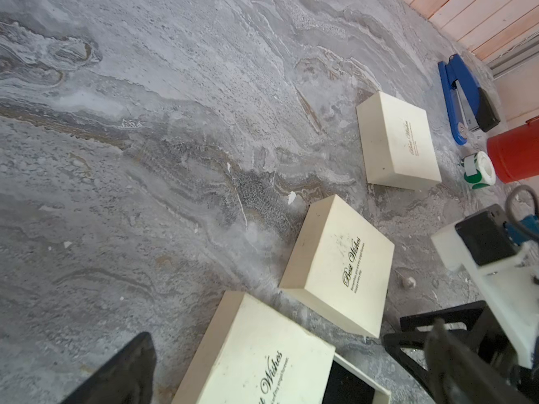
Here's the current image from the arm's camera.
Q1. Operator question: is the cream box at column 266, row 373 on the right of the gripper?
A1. nope

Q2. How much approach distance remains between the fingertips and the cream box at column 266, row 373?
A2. 1.3 inches

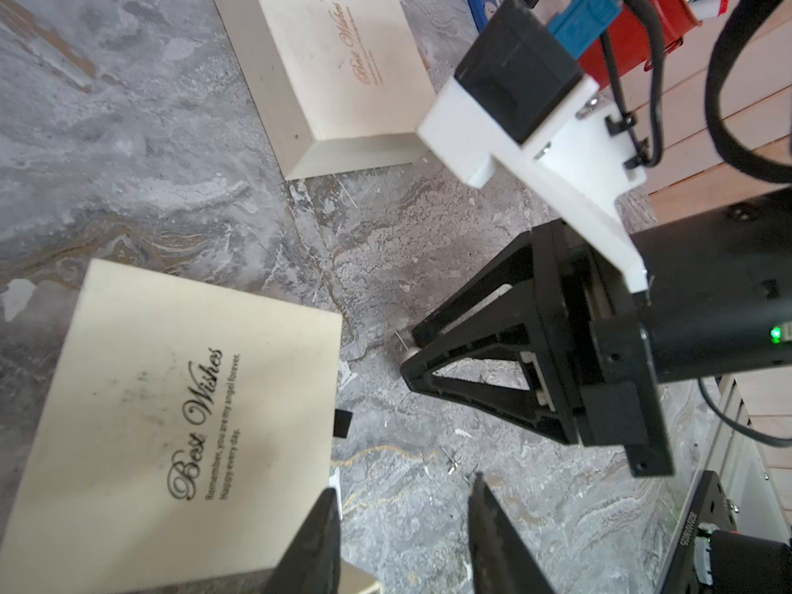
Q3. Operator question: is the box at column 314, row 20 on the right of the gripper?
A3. nope

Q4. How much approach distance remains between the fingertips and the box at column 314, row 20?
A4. 5.5 inches

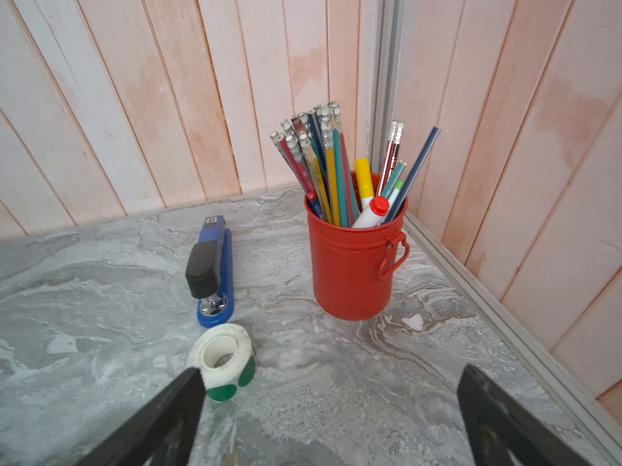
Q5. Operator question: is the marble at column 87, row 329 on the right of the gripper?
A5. nope

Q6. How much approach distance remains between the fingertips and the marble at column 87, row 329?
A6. 5.7 inches

